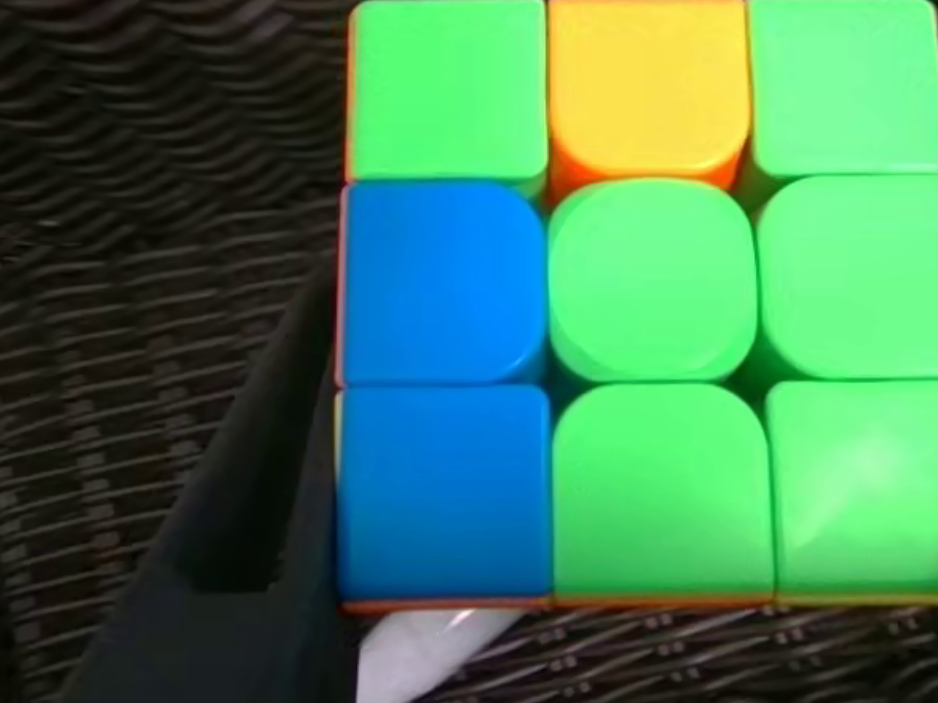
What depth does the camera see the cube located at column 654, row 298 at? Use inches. Approx. 3.9in.
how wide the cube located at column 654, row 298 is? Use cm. Approx. 2.0cm.
